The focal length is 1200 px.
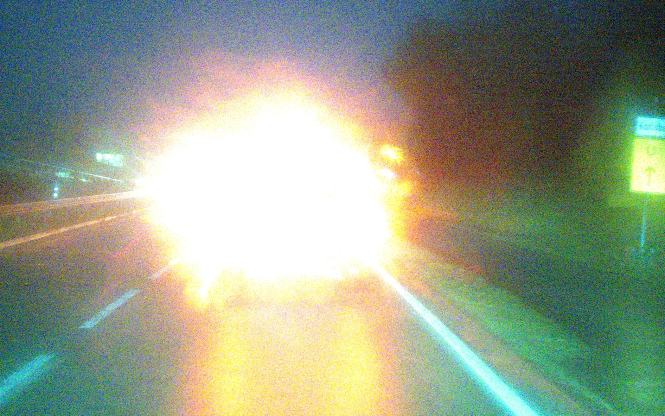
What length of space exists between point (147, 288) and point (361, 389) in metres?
7.81

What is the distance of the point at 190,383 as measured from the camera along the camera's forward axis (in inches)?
336

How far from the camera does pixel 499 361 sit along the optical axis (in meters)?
9.44

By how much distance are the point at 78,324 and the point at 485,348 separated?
4.08 meters

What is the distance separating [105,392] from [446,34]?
164ft

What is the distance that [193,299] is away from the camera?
45.4 ft

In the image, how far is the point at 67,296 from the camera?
14157mm

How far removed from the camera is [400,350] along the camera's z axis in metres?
10.2

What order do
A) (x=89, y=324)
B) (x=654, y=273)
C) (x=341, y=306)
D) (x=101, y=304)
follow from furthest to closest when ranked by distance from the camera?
(x=654, y=273), (x=341, y=306), (x=101, y=304), (x=89, y=324)

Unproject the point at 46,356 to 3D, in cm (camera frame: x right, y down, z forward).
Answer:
(-227, 117, 955)

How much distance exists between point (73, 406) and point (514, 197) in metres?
34.6

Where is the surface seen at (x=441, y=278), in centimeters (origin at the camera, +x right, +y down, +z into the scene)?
(146, 94, 1622)

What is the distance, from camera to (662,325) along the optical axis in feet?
36.1

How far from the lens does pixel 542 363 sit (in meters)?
9.01

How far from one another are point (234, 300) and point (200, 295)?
40 cm

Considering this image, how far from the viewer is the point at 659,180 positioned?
19.6 metres

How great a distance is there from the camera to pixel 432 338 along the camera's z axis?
10.7 m

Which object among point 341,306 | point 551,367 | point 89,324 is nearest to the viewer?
point 551,367

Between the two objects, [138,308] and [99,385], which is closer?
[99,385]

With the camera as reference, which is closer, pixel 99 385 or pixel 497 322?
pixel 99 385

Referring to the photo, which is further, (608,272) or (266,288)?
(608,272)

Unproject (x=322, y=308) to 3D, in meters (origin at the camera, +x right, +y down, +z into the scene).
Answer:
(-0.12, 1.19, 14.31)

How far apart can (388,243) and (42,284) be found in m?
4.99
